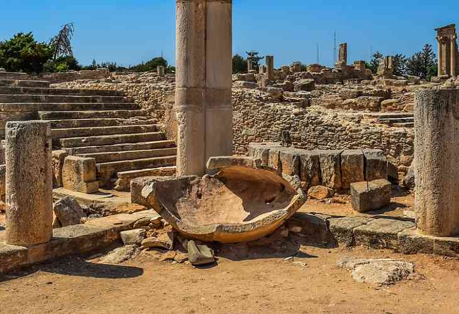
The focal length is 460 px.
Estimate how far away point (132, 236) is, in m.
5.699
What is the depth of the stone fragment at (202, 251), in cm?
496.5
